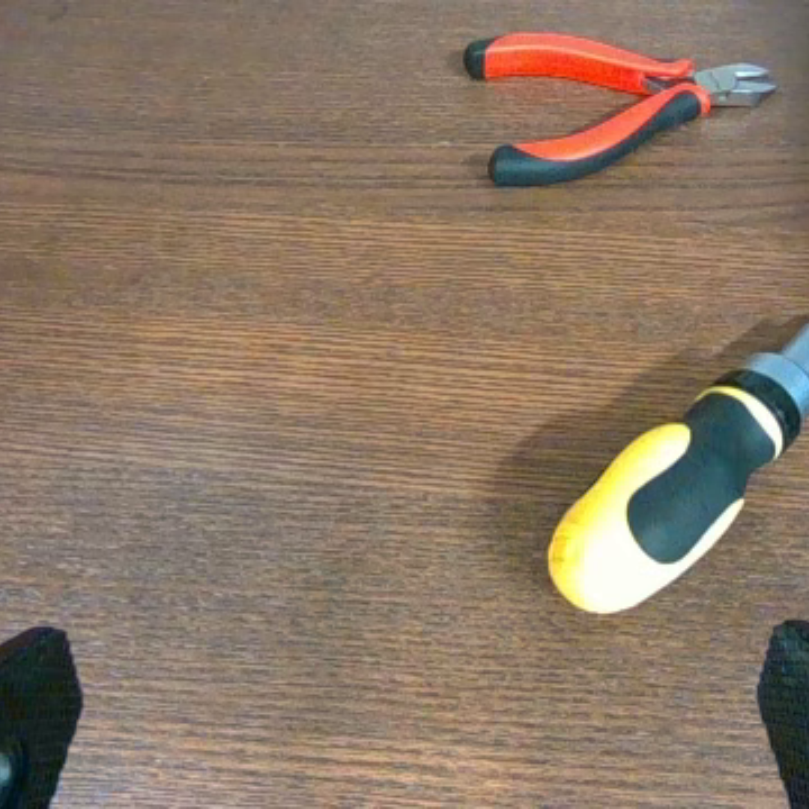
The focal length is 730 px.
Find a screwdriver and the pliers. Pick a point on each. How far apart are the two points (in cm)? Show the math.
Screwdriver: at (659, 506), depth ≈ 16.3 cm
Pliers: at (684, 91), depth ≈ 25.2 cm
Gap in the image plane ≈ 13.7 cm
Depth gap = 25.2 - 16.3 = 8.9 cm
Straight-line distance = √(gap in the image plane² + depth gap²) = √(13.7² + 8.9²) = 16.3 cm
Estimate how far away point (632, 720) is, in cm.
17.1
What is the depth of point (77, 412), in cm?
21.4
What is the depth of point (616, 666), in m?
0.18
